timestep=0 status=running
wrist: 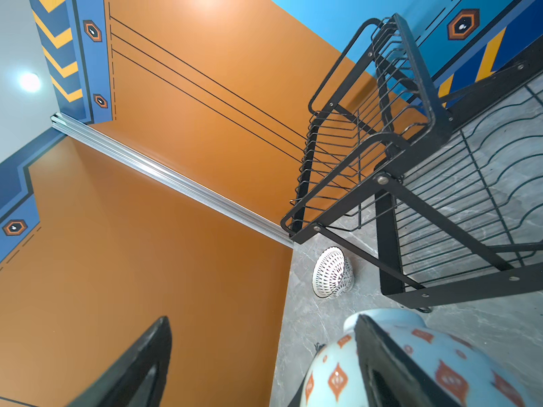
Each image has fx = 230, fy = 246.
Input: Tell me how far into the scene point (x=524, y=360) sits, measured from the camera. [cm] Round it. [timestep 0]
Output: Approximately 26 cm.
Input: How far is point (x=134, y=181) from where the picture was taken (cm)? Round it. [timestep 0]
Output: Approximately 79 cm.
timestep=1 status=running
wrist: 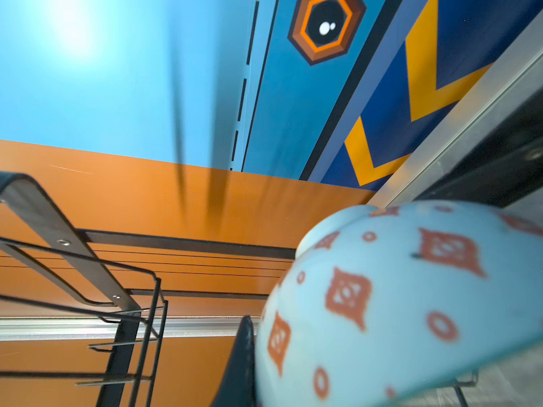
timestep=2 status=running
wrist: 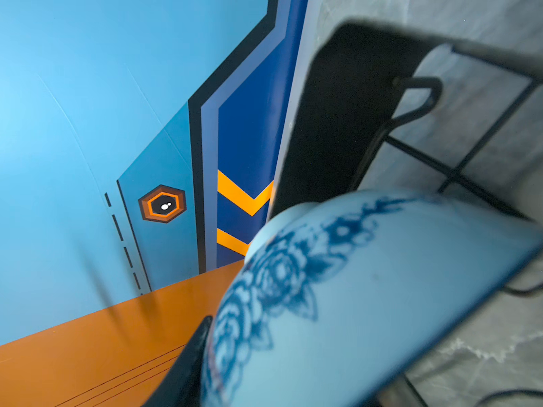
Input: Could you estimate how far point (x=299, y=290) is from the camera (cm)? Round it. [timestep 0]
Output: Approximately 72 cm.
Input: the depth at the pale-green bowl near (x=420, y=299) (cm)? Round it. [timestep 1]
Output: Approximately 5 cm.
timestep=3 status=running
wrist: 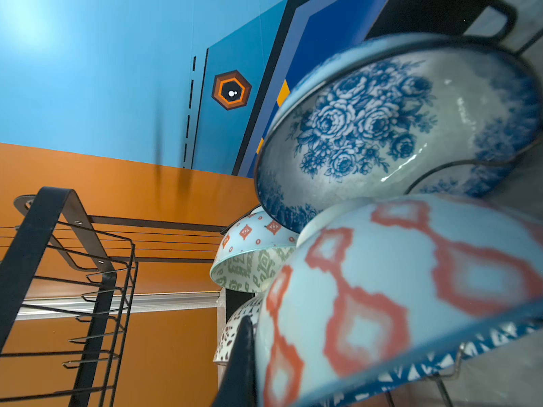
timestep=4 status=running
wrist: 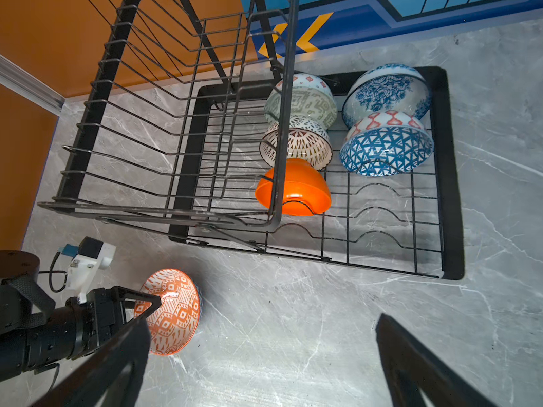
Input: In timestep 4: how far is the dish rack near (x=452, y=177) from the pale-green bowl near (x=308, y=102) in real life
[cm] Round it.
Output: Approximately 21 cm.
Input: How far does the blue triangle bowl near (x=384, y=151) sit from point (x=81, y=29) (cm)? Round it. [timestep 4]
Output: Approximately 63 cm.
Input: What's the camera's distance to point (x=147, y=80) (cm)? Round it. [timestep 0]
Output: Approximately 59 cm.
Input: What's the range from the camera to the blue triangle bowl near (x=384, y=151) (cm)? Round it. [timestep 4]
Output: Approximately 32 cm.
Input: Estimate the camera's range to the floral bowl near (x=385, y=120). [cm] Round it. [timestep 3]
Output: Approximately 11 cm.
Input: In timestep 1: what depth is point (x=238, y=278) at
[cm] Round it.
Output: Approximately 47 cm.
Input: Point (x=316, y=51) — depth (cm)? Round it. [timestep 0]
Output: Approximately 47 cm.
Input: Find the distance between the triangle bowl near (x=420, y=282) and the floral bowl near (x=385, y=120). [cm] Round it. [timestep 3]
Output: Approximately 9 cm.
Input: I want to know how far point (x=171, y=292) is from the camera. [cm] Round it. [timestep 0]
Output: Approximately 69 cm.
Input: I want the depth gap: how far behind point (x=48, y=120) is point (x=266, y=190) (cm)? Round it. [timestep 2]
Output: Approximately 14 cm.
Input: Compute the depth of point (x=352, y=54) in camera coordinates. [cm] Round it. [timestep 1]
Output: Approximately 16 cm.
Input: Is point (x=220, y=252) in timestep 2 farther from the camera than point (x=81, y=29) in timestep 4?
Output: Nope.
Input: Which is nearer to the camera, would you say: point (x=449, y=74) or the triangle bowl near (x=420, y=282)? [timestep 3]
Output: The triangle bowl near (x=420, y=282).
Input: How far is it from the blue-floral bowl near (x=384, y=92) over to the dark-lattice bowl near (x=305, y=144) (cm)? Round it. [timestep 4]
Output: Approximately 13 cm.
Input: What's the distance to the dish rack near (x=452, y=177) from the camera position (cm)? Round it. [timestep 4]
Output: Approximately 31 cm.
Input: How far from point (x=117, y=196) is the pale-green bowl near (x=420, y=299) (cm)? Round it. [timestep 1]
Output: Approximately 29 cm.
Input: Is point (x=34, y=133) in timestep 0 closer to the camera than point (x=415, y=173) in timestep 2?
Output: Nope.
